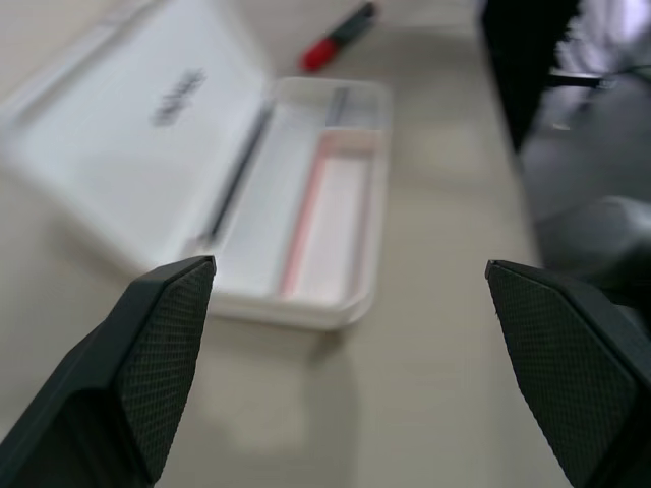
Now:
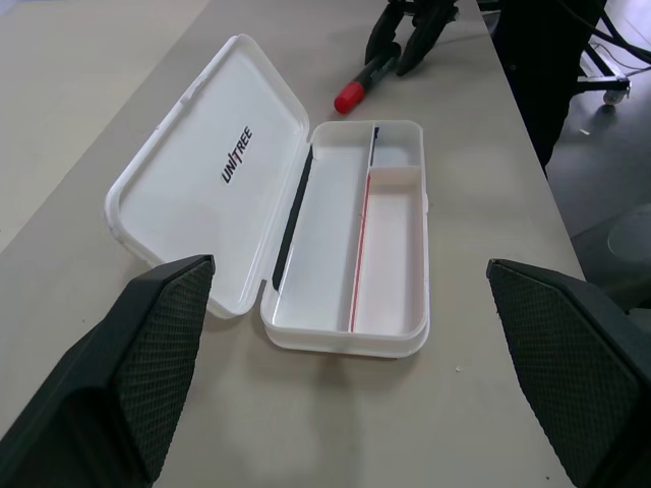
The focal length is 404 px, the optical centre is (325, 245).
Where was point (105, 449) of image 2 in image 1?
on the gripper
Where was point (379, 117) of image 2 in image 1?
[347, 78]
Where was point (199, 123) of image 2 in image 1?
[134, 55]
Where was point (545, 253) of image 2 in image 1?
[499, 232]
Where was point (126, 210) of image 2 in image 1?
[27, 141]
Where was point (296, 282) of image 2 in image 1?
[233, 242]
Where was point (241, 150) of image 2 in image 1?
[187, 94]
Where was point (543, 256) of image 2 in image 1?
[496, 235]
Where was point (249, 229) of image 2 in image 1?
[186, 181]
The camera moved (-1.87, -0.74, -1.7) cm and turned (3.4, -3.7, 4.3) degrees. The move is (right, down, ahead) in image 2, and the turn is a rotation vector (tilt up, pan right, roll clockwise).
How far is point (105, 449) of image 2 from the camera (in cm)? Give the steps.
In image 1: it moves with the camera, so can't triangulate
Estimated depth ≈ 6.0 cm
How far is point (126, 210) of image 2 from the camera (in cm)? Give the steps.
In image 1: (27, 141)
Lens distortion: small
Corrected for the turn = (27, 141) rotated by (-3.4, 3.7, -4.3) degrees = (63, 190)
Parallax in x = 63 − 126 = -63 px
Pixels from centre = 63 − 325 = -262 px
Depth = (focal length × move right − pixels from centre × move ahead) ÷ parallax = (404 × (-1.87) − (-262) × (-1.7)) ÷ (-63) = (-755.48 − 445.4) ÷ (-63) = -1200.88 ÷ (-63) = 19.1 cm
